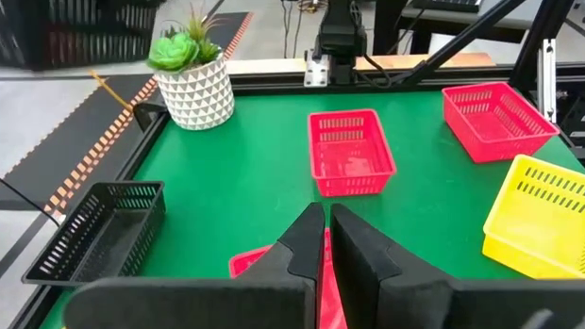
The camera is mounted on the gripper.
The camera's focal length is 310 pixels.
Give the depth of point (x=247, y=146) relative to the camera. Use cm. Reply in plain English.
The z-distance from the camera to point (x=247, y=146) is 55.7 centimetres.
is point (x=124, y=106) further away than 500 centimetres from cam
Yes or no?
No
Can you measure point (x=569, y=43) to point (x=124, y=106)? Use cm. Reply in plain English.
The Euclidean distance from point (x=569, y=43) to point (x=124, y=106) measures 372.0 centimetres.
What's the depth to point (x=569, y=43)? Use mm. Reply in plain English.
In this image, the depth of point (x=569, y=43) is roughly 2526 millimetres.
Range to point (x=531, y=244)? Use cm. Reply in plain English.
Seen from the camera, point (x=531, y=244) lies at a depth of 36.4 centimetres.
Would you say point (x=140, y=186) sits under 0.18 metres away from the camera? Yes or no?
No
